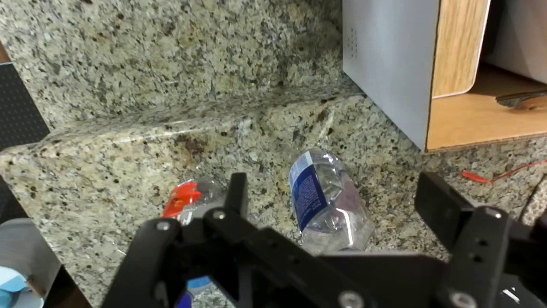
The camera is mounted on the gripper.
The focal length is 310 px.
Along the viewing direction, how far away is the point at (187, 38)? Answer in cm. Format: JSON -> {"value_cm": 42.9}
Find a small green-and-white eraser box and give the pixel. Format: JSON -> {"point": null}
